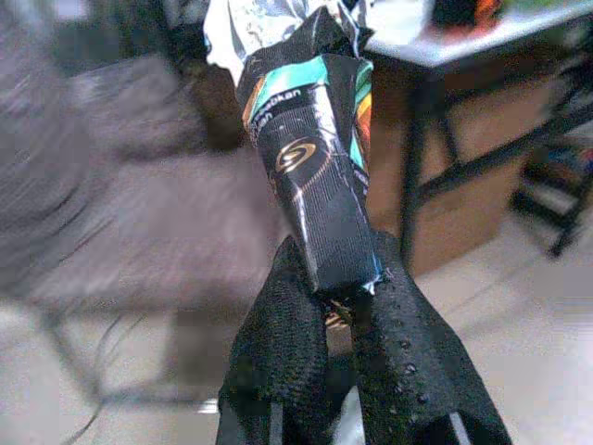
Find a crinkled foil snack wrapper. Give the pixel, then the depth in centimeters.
column 310, row 177, 8 centimetres
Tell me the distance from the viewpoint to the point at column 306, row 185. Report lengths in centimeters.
About 8 centimetres.
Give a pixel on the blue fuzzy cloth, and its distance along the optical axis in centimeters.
No blue fuzzy cloth in view.
